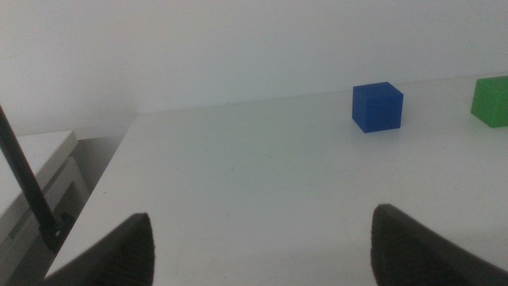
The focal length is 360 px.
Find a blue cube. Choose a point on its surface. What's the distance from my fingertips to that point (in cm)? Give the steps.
Where the fingertips would meet: at (269, 231), depth ≈ 11.9 cm
Blue cube: at (378, 98), depth ≈ 48.1 cm
Ahead = object depth − fingertip depth = 48.1 − 11.9 = 36.2 cm
Right of the fingertips ≈ 15.7 cm
Down from the fingertips ≈ -9.0 cm
Total distance = √(ahead² + right² + down²) = √(36.2² + 15.7² + (-9.0)²) = 40.5 cm
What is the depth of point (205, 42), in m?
0.595
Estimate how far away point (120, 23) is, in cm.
57.7
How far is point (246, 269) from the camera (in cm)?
32.3
